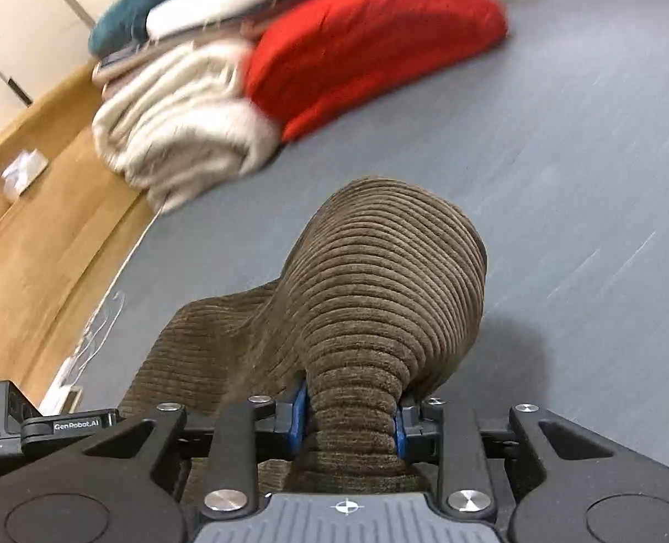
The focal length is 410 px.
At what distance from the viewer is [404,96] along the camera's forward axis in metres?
0.804

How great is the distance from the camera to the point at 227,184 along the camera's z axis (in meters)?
1.110

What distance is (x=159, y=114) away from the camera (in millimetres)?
1065

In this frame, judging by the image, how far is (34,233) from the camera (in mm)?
960

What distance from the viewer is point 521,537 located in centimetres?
4.5

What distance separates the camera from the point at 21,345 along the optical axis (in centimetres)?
87.9

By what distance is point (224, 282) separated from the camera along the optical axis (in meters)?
0.700

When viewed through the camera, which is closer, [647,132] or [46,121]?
[647,132]

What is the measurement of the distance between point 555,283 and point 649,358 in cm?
11.1

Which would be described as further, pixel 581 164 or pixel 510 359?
pixel 581 164

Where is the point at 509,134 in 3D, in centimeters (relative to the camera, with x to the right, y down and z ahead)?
(23.5, -18.8, 50.2)

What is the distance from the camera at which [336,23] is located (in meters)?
0.758

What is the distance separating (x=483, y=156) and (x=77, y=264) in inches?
44.39

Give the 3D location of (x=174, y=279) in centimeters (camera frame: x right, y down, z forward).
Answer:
(-35.8, 1.5, 87.3)

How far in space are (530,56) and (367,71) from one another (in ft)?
1.192

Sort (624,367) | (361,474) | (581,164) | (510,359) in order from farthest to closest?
1. (581,164)
2. (510,359)
3. (624,367)
4. (361,474)

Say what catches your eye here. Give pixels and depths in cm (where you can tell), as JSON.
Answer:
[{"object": "grey quilted mat", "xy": [627, 191], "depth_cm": 32.3}, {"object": "brown corduroy pants", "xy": [385, 294]}]

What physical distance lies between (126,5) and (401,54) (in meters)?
0.872
